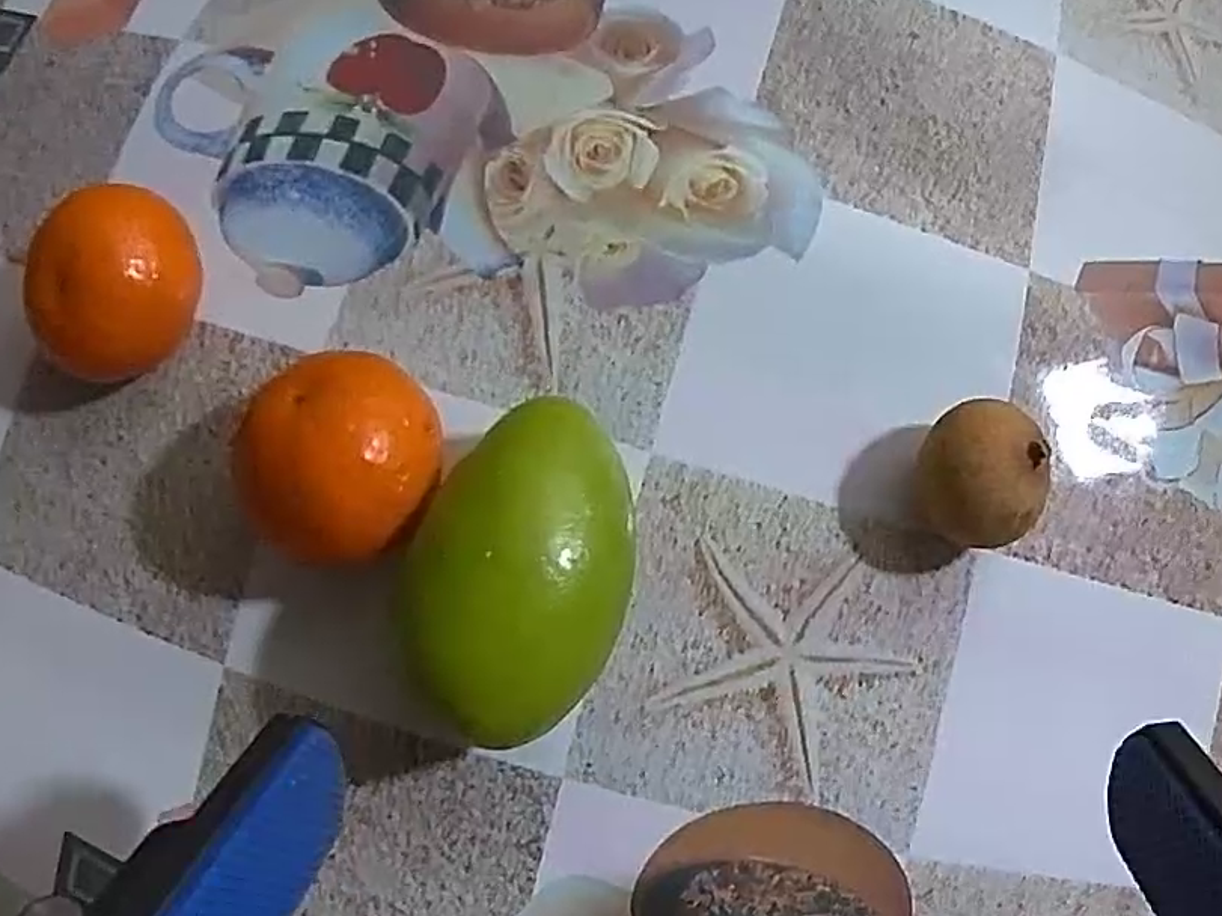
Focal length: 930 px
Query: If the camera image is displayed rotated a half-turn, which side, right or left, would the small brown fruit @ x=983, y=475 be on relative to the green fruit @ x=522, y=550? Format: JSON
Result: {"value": "left"}
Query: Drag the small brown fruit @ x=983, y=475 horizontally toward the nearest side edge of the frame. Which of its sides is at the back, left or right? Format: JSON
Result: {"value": "left"}
